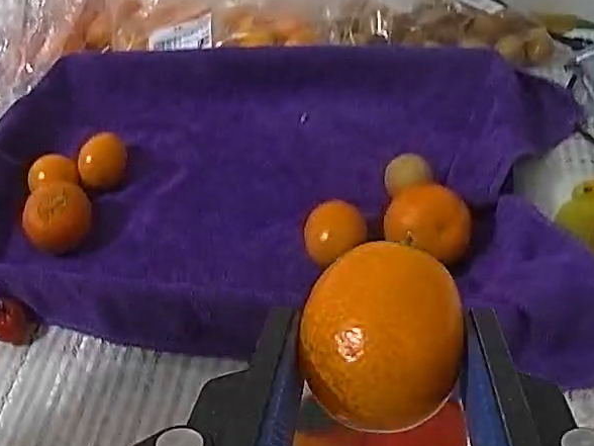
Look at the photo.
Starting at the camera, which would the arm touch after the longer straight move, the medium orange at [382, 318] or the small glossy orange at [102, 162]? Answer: The small glossy orange.
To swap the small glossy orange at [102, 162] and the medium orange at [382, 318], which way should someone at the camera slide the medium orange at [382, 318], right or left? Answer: Left.
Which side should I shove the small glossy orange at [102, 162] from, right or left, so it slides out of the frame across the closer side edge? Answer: Right.
